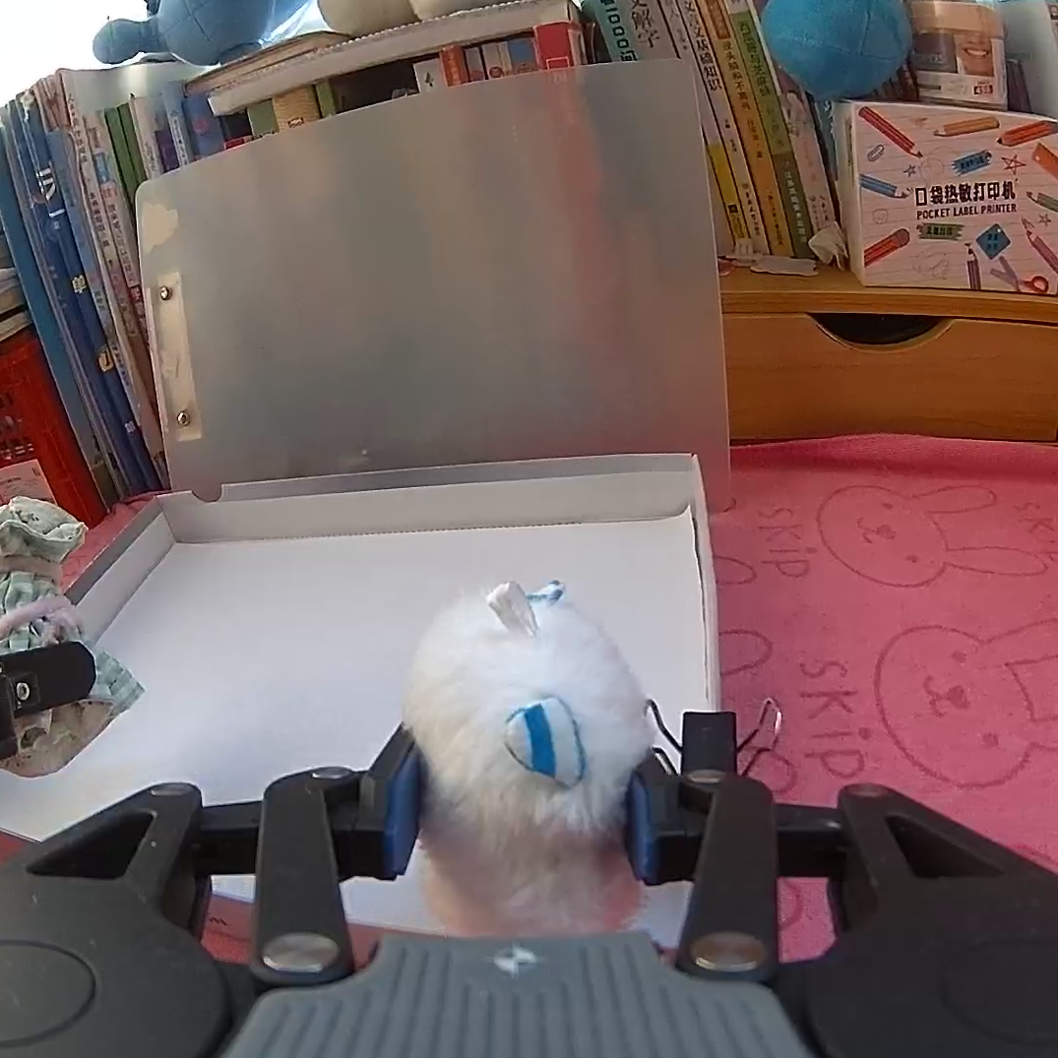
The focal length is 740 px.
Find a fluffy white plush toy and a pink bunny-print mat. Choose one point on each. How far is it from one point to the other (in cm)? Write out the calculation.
Fluffy white plush toy: pixel (526, 726), depth ≈ 11.2 cm
Pink bunny-print mat: pixel (968, 648), depth ≈ 24.5 cm
Gap across the image ≈ 17.4 cm
Depth gap = 24.5 - 11.2 = 13.3 cm
Distance = √(gap across the image² + depth gap²) = √(17.4² + 13.3²) = 21.9 cm
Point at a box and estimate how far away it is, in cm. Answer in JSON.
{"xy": [348, 607], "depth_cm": 32.4}
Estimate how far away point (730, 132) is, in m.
0.343
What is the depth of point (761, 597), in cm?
29.0
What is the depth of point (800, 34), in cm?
26.1
